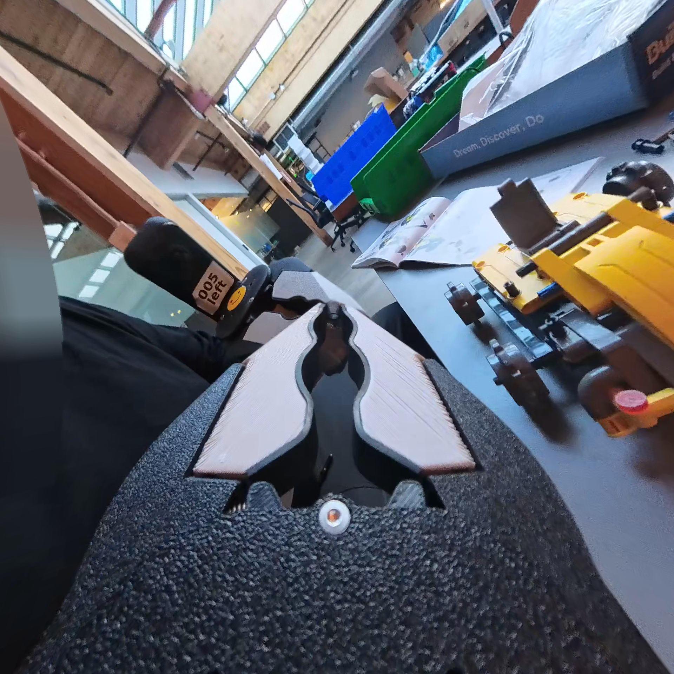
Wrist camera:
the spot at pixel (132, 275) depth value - 363.9 cm.
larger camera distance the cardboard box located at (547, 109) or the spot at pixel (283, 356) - The cardboard box located at (547, 109).
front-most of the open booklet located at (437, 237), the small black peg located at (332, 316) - The small black peg.
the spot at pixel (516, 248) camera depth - 18.1 cm.
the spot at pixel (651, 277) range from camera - 10.1 cm.
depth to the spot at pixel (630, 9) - 27.9 cm.
